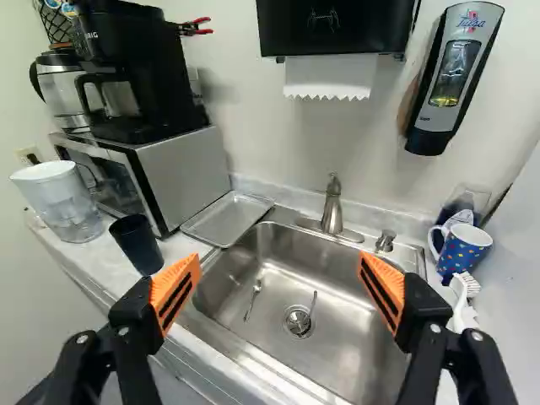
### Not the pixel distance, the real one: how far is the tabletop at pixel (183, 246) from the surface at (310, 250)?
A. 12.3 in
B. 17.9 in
B

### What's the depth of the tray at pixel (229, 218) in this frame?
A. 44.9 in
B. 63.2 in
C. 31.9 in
C

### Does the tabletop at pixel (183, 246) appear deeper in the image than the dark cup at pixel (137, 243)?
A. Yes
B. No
A

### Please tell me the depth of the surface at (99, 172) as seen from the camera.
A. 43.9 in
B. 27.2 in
B

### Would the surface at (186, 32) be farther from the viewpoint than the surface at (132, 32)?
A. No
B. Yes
B

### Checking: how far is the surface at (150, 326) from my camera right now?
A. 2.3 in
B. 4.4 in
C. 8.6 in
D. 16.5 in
B

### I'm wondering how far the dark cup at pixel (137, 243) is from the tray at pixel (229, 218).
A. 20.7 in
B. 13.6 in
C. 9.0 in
B

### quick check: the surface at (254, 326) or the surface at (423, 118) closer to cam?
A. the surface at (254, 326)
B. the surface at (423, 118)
B

